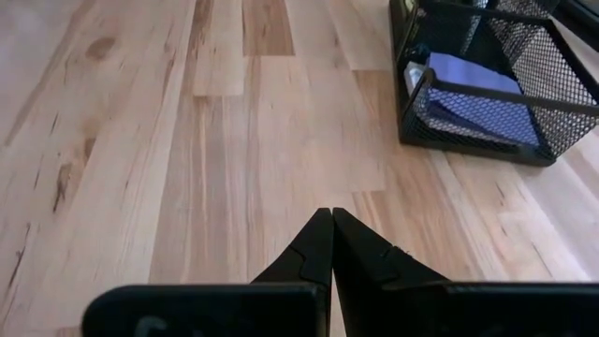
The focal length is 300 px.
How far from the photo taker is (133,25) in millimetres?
259

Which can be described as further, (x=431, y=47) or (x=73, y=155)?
(x=431, y=47)

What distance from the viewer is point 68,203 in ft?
0.514

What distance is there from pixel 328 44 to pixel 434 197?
0.551ft

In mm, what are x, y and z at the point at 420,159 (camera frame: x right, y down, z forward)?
(77, -7, 202)

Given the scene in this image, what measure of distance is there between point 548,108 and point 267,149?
0.168m

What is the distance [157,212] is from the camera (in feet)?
0.522

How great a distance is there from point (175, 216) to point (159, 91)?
103 millimetres

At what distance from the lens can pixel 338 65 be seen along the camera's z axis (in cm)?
25.7

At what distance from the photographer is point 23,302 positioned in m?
0.128

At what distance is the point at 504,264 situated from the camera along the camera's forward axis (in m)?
0.163

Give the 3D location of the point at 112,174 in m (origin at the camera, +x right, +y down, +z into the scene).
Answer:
(-0.108, 0.002, 0.170)

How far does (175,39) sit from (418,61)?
0.206 m

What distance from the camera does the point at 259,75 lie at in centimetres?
23.7

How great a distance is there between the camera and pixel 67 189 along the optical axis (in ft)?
0.529

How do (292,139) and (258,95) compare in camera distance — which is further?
(258,95)

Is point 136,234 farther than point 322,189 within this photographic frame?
No

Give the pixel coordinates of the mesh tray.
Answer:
[524, 140]
